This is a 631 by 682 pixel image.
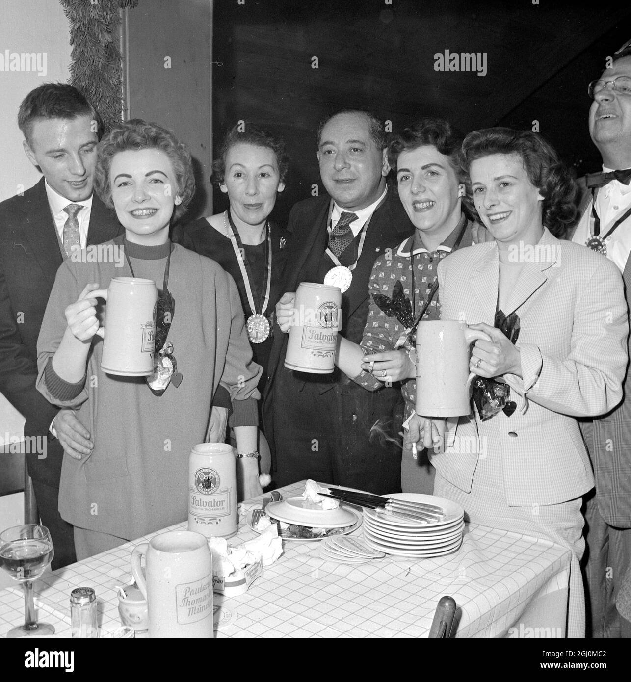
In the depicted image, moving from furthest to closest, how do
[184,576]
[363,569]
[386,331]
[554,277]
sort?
[386,331] → [554,277] → [363,569] → [184,576]

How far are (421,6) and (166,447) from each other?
2.06 m

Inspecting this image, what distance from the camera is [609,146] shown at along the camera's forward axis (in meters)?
2.24

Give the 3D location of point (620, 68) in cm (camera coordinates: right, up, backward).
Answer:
(98, 88, -222)

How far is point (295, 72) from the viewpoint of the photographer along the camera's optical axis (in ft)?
9.02

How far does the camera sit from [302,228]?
265 centimetres

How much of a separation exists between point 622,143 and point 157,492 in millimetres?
1824

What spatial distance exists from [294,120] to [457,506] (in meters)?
1.69

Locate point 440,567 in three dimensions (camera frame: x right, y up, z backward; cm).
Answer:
(27, -48, -146)

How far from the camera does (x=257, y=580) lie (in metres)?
1.40

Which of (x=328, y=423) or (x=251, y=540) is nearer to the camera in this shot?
(x=251, y=540)

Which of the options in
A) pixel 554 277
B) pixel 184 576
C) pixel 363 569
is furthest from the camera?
pixel 554 277

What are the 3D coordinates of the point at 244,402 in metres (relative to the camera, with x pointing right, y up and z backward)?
(-0.23, -0.20, -2.27)

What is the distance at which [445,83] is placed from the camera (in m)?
2.98

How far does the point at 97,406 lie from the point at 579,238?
1.58 meters

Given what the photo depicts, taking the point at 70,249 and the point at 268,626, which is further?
the point at 70,249

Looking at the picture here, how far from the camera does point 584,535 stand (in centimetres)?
221

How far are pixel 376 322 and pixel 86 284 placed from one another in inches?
37.2

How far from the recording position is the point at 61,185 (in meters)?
2.14

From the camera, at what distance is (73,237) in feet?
7.05

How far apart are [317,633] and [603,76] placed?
6.49 ft

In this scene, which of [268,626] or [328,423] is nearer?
[268,626]

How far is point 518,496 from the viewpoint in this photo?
5.95ft
